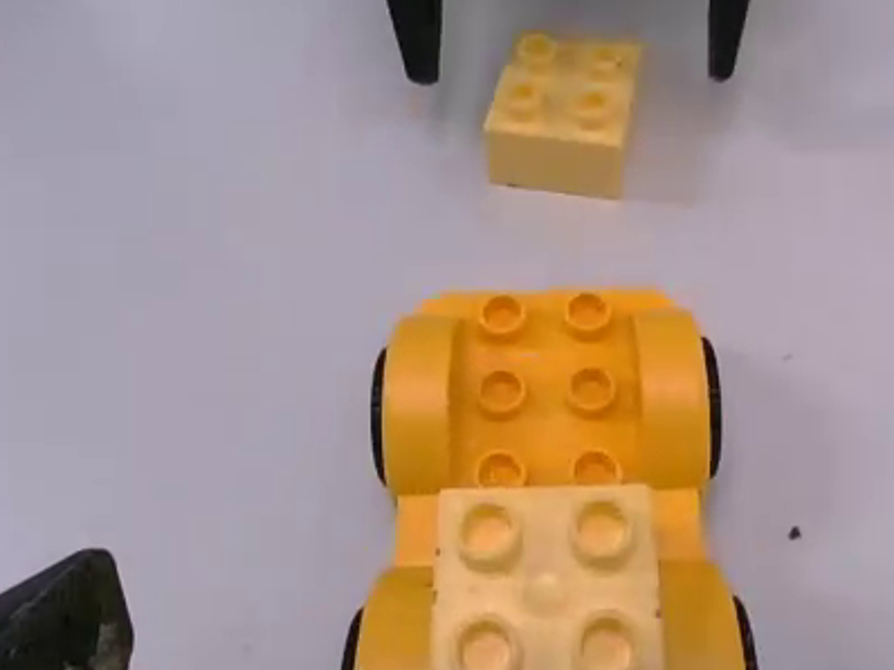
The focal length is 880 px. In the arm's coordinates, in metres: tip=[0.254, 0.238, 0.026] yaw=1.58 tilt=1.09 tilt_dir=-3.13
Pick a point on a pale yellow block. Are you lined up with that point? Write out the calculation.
Pale yellow block: pixel (549, 623)
Spot straight below the gripper: (559, 654)
Gap right in the picture ≈ -0.002 m
Gap up in the picture ≈ 0.004 m
Picture right, in the arm's axes = (cos(yaw), sin(yaw)) = (cos(1.58), sin(1.58)) = (-0.009, 1.000)
Picture up, in the arm's axes = (-sin(yaw), cos(yaw)) = (-1.000, -0.009)
Move = gap right * picture right + gap up * picture up = -0.002 * (-0.009, 1.000) + 0.004 * (-1.000, -0.009) = (-0.004, -0.002) m
Target = tip + move = (0.254, 0.238) + (-0.004, -0.002) = (0.250, 0.236) m
Distance to move = sqrt((-0.004)^2 + (-0.002)^2) = 0.004 m
Lined up (within 0.02 m)? 0.004 < 0.02, so yes
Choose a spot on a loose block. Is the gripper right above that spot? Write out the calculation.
Loose block: pixel (564, 118)
Spot straight below the gripper: (559, 654)
Gap right in the picture ≈ 0.002 m
Gap up in the picture ≈ 0.118 m
Picture right, in the arm's axes = (cos(yaw), sin(yaw)) = (cos(1.58), sin(1.58)) = (-0.009, 1.000)
Picture up, in the arm's axes = (-sin(yaw), cos(yaw)) = (-1.000, -0.009)
Move = gap right * picture right + gap up * picture up = 0.002 * (-0.009, 1.000) + 0.118 * (-1.000, -0.009) = (-0.118, 0.001) m
Target = tip + move = (0.254, 0.238) + (-0.118, 0.001) = (0.136, 0.239) m
Distance to move = sqrt((-0.118)^2 + 0.001^2) = 0.118 m
Lined up (within 0.02 m)? 0.118 >= 0.02, so no
